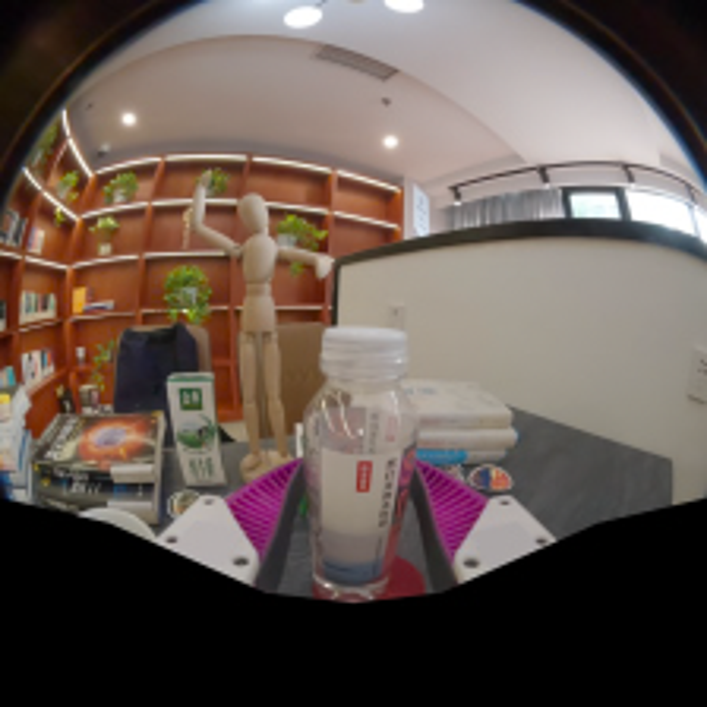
Question: the white partition at (544, 317) or the wooden mannequin at (254, 291) nearer to camera
Answer: the wooden mannequin

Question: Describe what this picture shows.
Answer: A gripper with purple fingers is positioned around a clear bottle at a grey table, with a wooden mannequin, books and a small carton nearby and wooden shelves with plants behind.

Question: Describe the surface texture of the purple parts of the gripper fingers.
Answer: The purple parts are ribbed with closely spaced parallel ridges.

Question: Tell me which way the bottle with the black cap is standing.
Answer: The bottle is standing upright, but its cap is white, not black.

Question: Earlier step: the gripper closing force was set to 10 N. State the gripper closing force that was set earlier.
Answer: 10 N

Question: What's the 3D distance the wooden mannequin at (254, 291) to the point at (374, 222) in millimeters?
Answer: about 2416 mm

Question: The point at (351, 389): more than 210 mm from the lens or not? (Y/N)
Answer: N

Question: Judging from the image, how far is the point at (228, 213) from the white partition at (544, 317) in millimeters?
Answer: about 2265 mm

